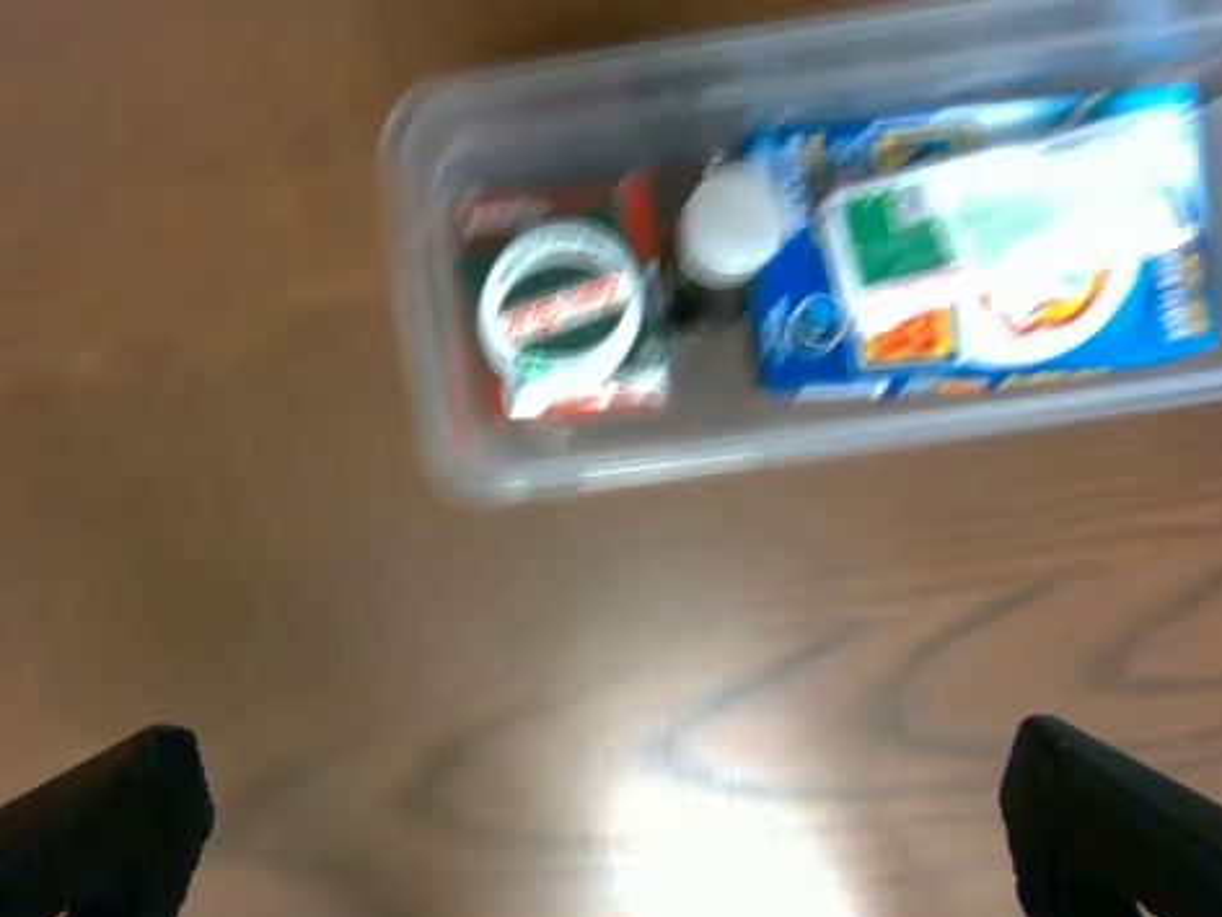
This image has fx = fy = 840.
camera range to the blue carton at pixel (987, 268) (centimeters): 29.3
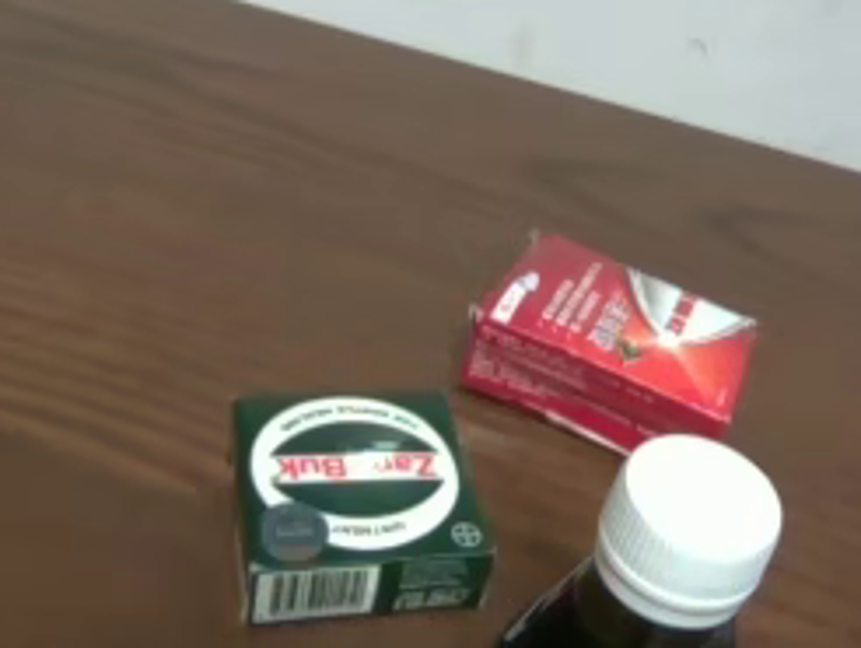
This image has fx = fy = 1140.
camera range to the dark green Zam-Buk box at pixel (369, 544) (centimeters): 28.6
